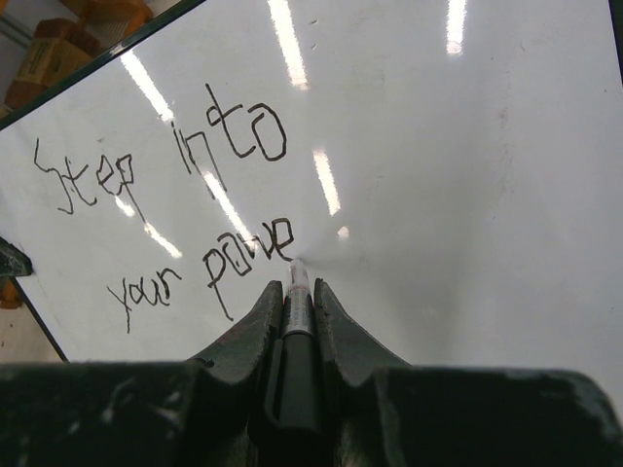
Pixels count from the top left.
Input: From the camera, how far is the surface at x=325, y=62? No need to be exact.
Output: Roughly 18 cm from the viewpoint.
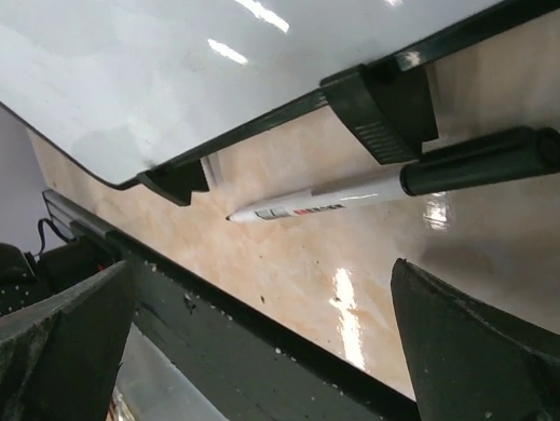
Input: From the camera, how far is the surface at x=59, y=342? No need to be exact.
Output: Roughly 9 cm from the viewpoint.
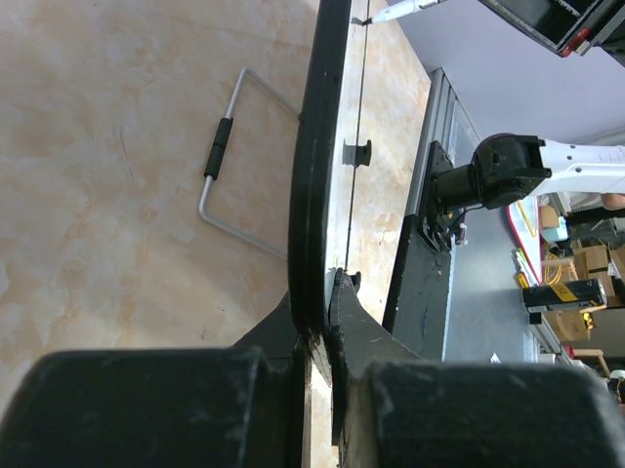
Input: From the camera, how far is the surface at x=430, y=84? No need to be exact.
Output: Roughly 69 cm from the viewpoint.
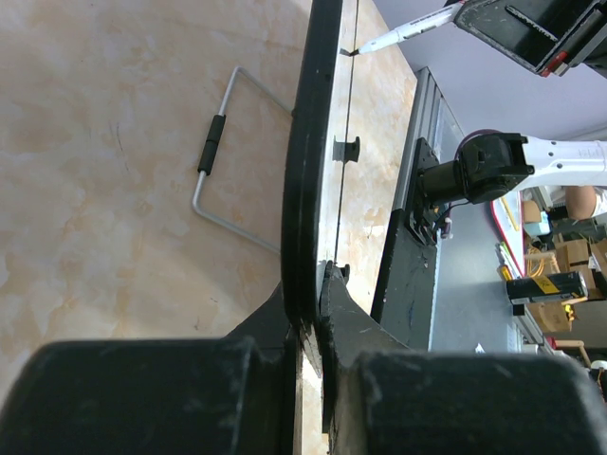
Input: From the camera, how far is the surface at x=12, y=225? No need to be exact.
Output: Roughly 19 cm from the viewpoint.
